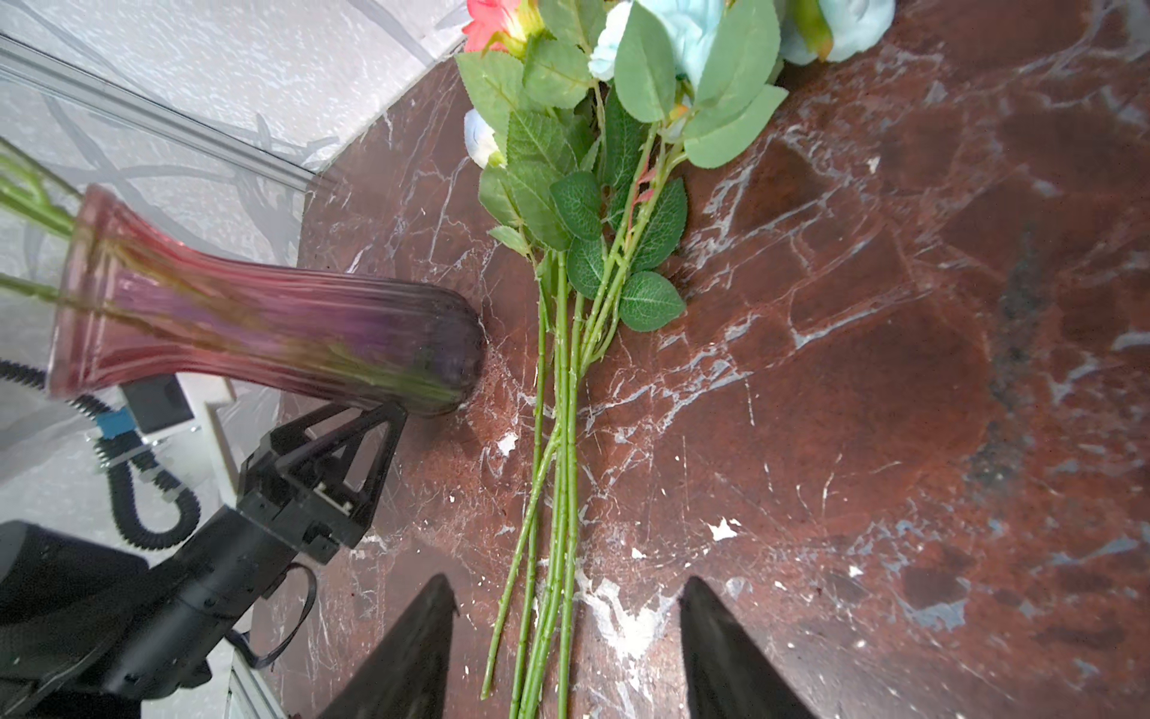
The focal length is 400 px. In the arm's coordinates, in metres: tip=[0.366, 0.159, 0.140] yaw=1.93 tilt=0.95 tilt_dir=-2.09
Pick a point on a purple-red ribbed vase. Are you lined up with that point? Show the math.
Purple-red ribbed vase: at (162, 308)
Spot straight below the gripper: (739, 521)
Error right in the picture ~ -0.211 m
Error up in the picture ~ 0.098 m
Picture right, in the arm's axes = (cos(yaw), sin(yaw)) = (cos(1.93), sin(1.93)) = (-0.352, 0.936)
Picture up, in the arm's axes = (-sin(yaw), cos(yaw)) = (-0.936, -0.352)
Move = error right * picture right + error up * picture up = -0.211 * (-0.352, 0.936) + 0.098 * (-0.936, -0.352) = (-0.017, -0.232) m
Target = tip + move = (0.366, 0.159) + (-0.017, -0.232) = (0.349, -0.073) m
Distance to move = sqrt((-0.017)**2 + (-0.232)**2) = 0.233 m
Lined up (within 0.02 m)? 0.233 >= 0.02, so no
